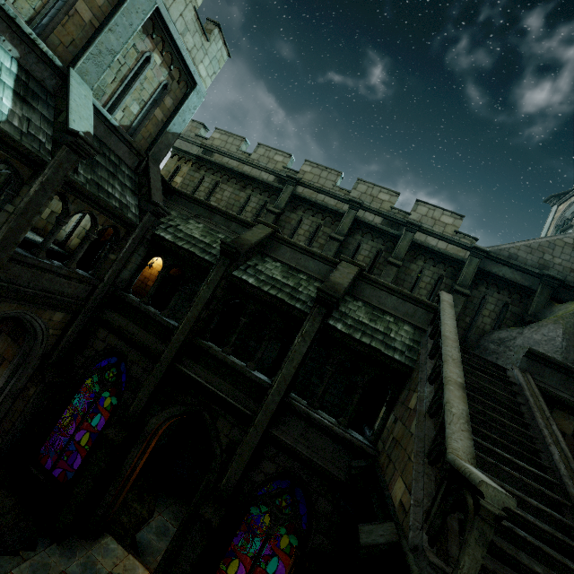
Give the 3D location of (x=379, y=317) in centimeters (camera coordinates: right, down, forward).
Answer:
(299, 97, 926)

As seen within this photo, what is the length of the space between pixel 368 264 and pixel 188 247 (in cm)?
799

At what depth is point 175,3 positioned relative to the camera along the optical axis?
9023 mm

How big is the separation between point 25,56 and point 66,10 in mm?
1578

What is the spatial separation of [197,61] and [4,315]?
10492 mm

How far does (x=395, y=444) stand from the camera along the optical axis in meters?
6.38

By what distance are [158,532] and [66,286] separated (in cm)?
922

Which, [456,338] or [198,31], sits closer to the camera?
[456,338]

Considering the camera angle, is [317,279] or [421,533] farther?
[317,279]

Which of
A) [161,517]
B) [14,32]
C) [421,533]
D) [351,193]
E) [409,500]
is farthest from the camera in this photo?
[351,193]

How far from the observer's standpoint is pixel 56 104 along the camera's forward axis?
24.3 feet

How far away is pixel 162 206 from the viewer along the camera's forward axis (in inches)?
393

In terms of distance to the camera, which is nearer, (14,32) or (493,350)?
(14,32)

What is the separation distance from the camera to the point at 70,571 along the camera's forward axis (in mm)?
7285

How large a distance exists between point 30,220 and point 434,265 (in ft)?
46.2

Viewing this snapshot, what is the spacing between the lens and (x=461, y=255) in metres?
12.6

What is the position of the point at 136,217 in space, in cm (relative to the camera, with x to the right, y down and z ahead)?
(-517, -239, 988)

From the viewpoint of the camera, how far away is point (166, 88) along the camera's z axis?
1023 centimetres

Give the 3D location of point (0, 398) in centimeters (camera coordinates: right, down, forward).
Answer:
(-876, 341, 877)

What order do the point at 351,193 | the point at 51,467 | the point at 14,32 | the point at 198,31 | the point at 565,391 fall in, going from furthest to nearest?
the point at 351,193, the point at 198,31, the point at 51,467, the point at 565,391, the point at 14,32

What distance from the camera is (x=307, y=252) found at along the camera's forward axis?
10.6m

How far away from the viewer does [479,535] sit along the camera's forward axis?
295cm

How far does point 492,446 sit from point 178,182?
57.9ft
